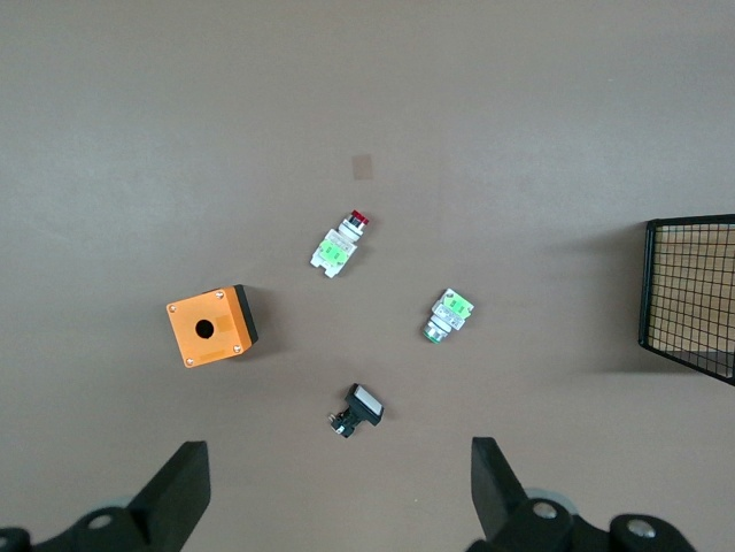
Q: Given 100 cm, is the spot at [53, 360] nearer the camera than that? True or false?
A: True
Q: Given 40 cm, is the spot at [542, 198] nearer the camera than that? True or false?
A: False
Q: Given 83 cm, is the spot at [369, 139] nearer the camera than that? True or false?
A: True
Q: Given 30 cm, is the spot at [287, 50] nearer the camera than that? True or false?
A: False
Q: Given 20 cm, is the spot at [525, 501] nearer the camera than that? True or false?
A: True
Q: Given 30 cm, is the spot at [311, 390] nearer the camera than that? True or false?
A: False
